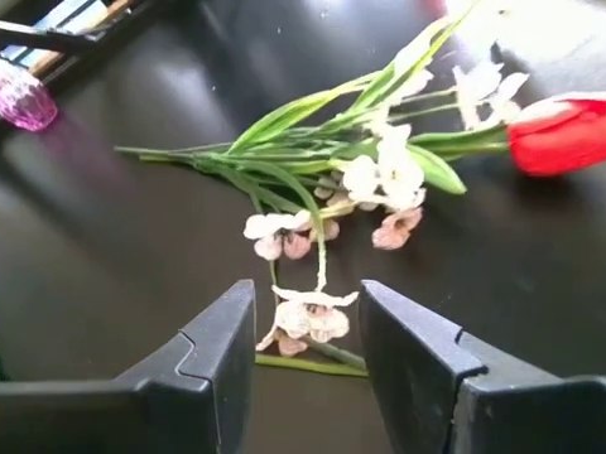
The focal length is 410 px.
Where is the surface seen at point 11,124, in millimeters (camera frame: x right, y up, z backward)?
(-392, 139, -523)

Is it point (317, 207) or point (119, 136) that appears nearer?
point (317, 207)

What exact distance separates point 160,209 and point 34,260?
13.5 cm

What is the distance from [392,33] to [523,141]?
17.0 cm

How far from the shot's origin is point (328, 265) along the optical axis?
0.747 ft

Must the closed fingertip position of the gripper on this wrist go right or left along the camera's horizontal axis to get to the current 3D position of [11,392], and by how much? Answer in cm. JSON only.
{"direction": "left", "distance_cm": 2.8}

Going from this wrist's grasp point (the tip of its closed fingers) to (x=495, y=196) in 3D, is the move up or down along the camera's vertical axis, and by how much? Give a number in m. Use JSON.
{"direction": "up", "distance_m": 0.035}

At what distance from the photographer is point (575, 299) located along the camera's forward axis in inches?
6.90

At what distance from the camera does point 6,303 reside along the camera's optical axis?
0.324 meters

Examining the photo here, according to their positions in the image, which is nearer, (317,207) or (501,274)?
(501,274)

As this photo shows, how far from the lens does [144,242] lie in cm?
29.7

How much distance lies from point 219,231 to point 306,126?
9.6 cm

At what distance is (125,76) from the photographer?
0.471m

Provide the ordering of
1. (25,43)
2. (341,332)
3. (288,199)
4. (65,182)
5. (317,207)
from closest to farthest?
(341,332), (317,207), (288,199), (65,182), (25,43)

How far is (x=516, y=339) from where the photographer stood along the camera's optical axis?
17.5 centimetres

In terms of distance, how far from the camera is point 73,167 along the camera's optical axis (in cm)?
40.4

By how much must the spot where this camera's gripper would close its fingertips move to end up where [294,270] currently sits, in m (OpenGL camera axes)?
(-0.008, -0.006, -0.125)

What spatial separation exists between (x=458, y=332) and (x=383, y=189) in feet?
0.406

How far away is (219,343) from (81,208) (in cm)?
34.4

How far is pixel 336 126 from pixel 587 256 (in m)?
0.144

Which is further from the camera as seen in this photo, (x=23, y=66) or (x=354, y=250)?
(x=23, y=66)

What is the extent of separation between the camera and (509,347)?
17.4cm

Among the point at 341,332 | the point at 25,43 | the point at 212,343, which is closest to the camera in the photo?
the point at 212,343

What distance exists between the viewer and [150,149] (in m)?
0.363

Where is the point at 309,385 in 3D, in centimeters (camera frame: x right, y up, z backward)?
(0.3, -7.5, -19.6)

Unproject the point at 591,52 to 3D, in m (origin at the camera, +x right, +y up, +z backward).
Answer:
(0.162, 0.098, -0.241)

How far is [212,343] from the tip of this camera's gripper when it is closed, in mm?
45
